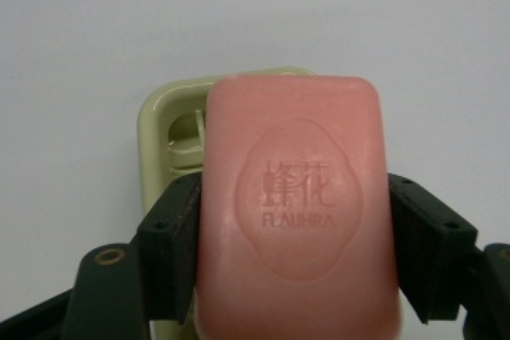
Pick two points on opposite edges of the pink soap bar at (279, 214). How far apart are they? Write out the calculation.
Actual span: about 4.9 cm
Opposite edges: (201, 214), (389, 214)
Span in the image = 389 - 201 = 188 px
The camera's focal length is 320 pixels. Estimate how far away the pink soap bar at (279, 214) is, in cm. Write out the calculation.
Depth = focal length * actual span / span in the image = 320 * 4.9 / 188 = 8.3 cm
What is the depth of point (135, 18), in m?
0.189
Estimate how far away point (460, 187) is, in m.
0.164
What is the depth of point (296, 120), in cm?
8.7
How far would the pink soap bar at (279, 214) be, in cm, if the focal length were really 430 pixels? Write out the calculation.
Depth = focal length * actual span / span in the image = 430 * 4.9 / 188 = 11.2 cm
